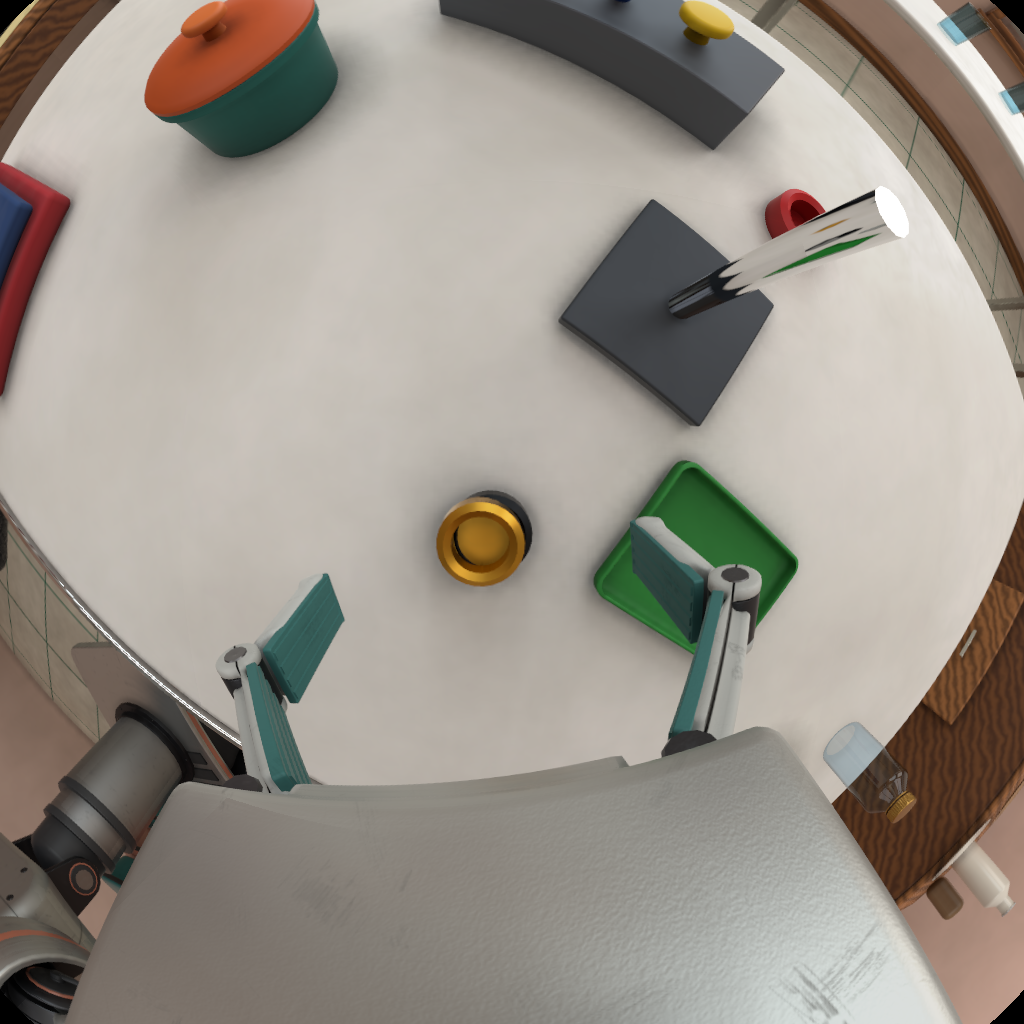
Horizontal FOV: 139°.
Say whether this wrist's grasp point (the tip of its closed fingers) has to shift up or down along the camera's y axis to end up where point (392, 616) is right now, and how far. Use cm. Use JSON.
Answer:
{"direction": "down", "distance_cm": 4.1}

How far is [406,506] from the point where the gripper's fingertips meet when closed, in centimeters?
9.7

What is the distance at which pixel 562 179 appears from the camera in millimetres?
203

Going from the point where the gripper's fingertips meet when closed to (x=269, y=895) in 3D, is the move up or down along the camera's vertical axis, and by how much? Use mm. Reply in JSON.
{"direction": "down", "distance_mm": 17}

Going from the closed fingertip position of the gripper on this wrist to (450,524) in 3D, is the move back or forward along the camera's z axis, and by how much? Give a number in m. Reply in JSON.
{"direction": "forward", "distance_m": 0.050}

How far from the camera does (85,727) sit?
116.6 centimetres

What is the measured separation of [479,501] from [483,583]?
0.149 ft

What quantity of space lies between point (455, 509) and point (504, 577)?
0.046 metres

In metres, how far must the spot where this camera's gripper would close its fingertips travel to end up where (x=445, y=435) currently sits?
0.102

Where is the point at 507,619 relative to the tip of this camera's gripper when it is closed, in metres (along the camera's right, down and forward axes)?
(0.010, 0.042, 0.097)

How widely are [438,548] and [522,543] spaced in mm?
45

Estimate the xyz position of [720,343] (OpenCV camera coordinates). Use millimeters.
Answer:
(125, -101, 219)

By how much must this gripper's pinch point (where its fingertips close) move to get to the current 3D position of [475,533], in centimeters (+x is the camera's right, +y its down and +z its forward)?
(-0.7, -1.5, 6.7)

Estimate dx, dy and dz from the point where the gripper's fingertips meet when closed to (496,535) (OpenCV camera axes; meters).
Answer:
(0.004, -0.014, 0.068)

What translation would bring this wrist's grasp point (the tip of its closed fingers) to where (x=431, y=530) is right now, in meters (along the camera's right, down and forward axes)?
(-0.035, -0.016, 0.081)

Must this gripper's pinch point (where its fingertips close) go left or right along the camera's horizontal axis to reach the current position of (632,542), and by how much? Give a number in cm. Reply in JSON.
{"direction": "right", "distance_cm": 6.3}

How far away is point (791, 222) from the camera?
190 mm

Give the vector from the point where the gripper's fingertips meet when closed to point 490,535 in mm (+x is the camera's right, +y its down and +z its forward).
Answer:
(1, -14, 68)

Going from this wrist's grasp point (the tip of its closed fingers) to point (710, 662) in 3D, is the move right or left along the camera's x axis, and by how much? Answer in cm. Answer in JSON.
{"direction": "right", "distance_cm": 5.7}

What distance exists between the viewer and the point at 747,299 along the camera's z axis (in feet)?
0.696
